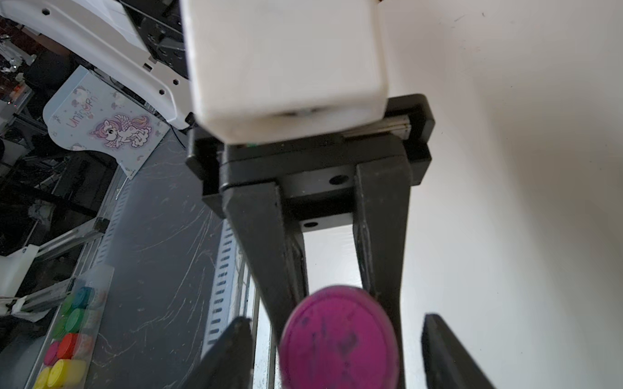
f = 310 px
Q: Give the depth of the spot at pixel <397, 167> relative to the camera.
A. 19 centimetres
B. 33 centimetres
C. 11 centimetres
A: C.
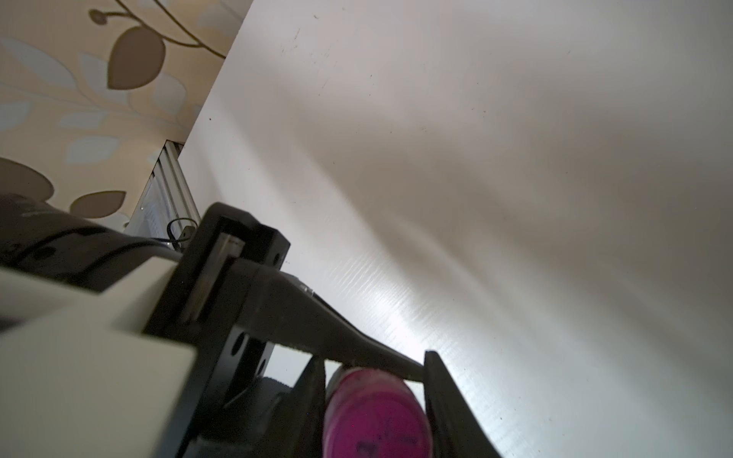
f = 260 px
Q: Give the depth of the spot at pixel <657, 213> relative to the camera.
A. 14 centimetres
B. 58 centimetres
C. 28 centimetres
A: A.
